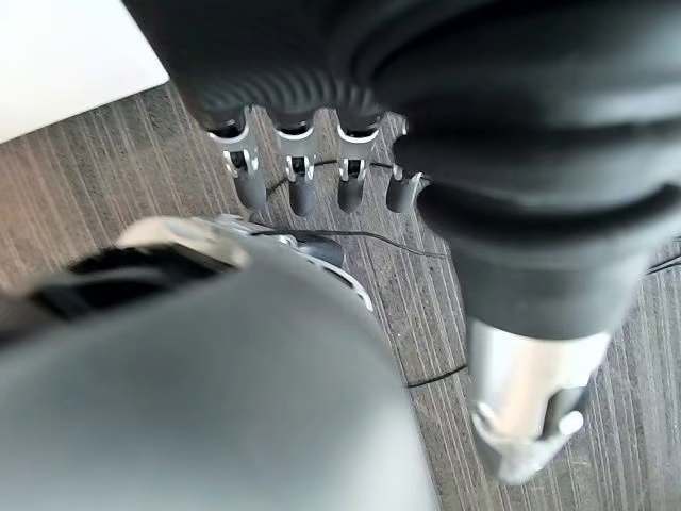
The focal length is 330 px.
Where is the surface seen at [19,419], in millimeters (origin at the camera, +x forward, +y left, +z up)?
(80, 80, -35)

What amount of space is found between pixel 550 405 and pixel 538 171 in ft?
0.241

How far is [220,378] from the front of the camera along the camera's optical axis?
0.111 meters

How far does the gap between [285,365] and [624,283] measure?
10.8 cm

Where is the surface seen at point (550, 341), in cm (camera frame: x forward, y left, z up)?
(6.2, -3.8, -1.2)

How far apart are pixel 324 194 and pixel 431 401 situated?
0.494 meters

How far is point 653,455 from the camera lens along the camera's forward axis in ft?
2.598

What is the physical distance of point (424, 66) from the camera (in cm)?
4.5

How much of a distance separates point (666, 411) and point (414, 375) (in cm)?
61.2

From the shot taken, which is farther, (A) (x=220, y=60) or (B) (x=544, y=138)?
(A) (x=220, y=60)

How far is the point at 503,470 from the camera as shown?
0.111m

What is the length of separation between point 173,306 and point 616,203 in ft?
0.454

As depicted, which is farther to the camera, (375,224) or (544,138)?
(375,224)

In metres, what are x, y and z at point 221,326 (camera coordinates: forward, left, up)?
(0.130, 0.049, -0.020)

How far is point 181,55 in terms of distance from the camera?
6.2 centimetres

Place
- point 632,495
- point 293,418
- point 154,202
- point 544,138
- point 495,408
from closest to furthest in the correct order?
point 544,138, point 495,408, point 293,418, point 154,202, point 632,495

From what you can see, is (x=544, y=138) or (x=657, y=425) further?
(x=657, y=425)

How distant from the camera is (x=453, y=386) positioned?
28.40 inches

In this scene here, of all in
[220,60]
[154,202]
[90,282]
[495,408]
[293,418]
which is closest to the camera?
[220,60]

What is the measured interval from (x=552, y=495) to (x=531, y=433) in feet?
3.134

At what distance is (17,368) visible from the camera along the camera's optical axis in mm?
93

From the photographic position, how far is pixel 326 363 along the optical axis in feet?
0.488

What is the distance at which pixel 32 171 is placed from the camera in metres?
0.616
